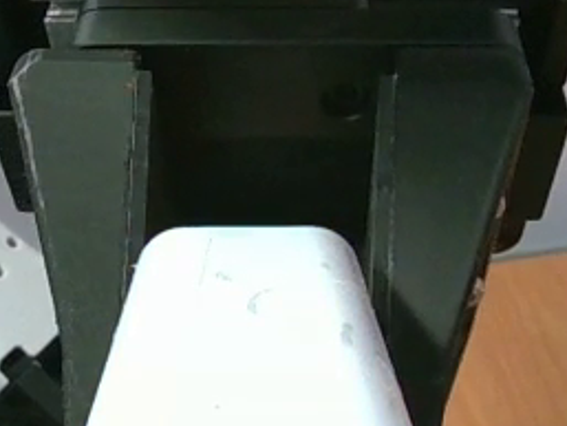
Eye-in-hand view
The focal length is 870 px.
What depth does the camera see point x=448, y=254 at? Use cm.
Maybe 11.8 centimeters.
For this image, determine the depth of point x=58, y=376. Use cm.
Depth: 35.5 centimeters.
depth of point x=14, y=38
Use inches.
Point x=14, y=38 sits about 5.9 inches away.
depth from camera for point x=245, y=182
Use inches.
Maybe 6.0 inches.
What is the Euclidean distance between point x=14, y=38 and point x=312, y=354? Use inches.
approx 3.9 inches
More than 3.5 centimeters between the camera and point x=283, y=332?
Yes.
